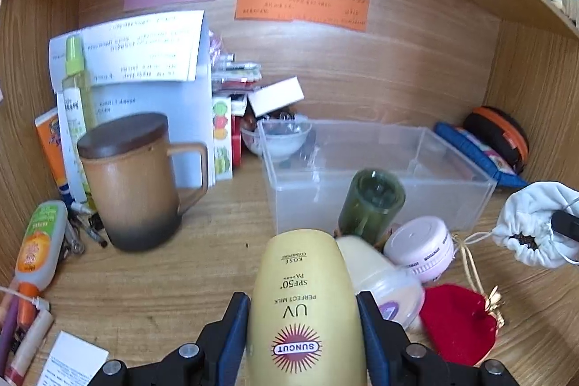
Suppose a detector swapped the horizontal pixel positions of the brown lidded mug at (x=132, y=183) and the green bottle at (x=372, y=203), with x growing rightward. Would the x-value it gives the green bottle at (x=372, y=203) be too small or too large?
Too small
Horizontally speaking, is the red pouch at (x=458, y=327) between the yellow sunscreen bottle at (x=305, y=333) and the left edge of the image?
No
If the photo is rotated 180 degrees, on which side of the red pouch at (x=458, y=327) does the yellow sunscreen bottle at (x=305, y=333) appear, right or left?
Right
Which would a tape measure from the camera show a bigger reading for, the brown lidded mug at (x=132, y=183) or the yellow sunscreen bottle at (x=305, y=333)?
The brown lidded mug
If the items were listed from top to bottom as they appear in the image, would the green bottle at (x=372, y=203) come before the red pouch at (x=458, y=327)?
Yes
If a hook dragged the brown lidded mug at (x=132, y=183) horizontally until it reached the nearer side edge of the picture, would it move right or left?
Left
